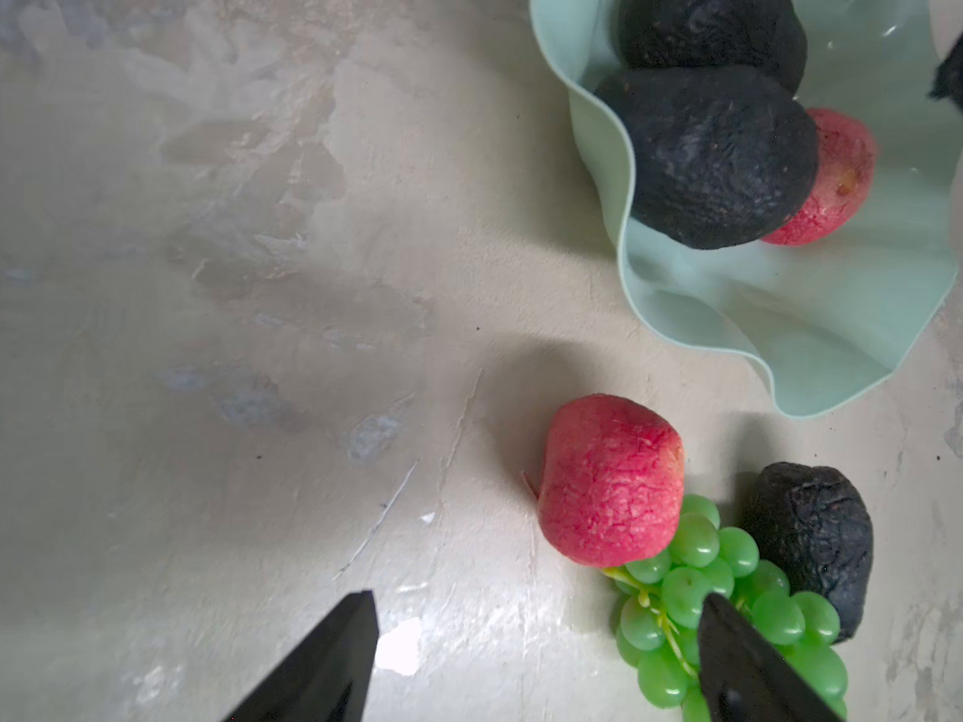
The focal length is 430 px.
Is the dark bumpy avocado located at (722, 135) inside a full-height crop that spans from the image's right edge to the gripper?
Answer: yes
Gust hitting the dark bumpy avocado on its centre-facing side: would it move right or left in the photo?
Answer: right
